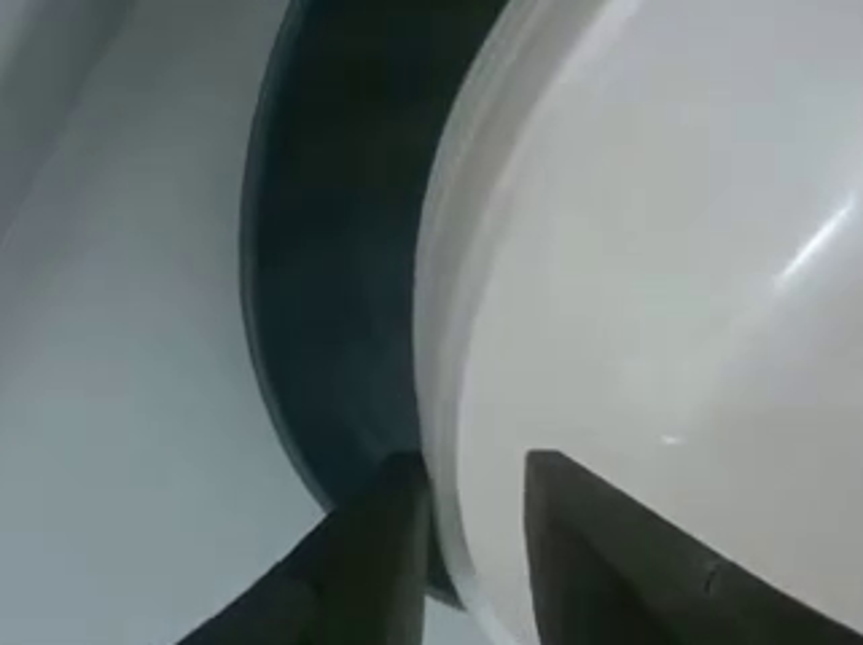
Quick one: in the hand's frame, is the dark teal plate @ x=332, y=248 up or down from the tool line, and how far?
Up by 2.2 cm
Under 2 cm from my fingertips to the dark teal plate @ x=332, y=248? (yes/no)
No
